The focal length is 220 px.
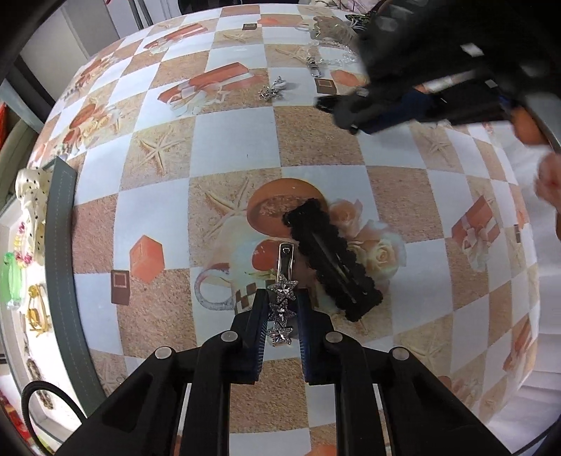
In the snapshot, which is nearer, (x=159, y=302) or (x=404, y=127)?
(x=159, y=302)

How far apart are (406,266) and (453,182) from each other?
0.112 m

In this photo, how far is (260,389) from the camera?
11.6 cm

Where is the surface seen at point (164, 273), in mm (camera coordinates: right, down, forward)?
(-78, 22, 127)

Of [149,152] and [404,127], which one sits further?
[404,127]

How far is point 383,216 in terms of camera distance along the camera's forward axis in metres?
0.145

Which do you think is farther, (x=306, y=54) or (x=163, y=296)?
(x=306, y=54)

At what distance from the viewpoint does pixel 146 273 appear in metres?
0.126

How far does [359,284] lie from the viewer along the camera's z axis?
125 mm

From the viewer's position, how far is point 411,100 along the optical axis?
9.0 cm

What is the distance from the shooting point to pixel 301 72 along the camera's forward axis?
0.172m

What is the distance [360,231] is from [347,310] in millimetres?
54

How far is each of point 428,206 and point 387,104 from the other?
103mm

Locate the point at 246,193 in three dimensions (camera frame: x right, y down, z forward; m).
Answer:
(-0.025, -0.031, 0.141)

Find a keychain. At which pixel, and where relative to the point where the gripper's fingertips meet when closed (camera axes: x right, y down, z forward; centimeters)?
(316,68), offset (3.5, -21.5, 4.3)

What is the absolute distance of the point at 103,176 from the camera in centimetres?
13.7

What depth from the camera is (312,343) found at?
0.077 metres

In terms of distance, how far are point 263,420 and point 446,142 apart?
1.011ft
